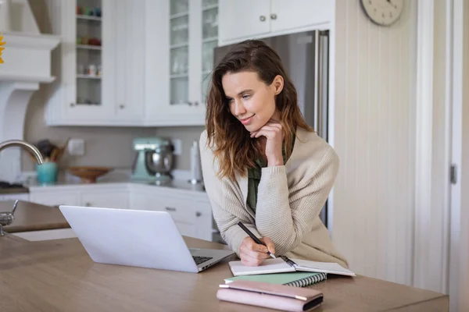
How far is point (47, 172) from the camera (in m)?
4.383
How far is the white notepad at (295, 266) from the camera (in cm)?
151.2
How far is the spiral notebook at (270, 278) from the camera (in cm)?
143.6
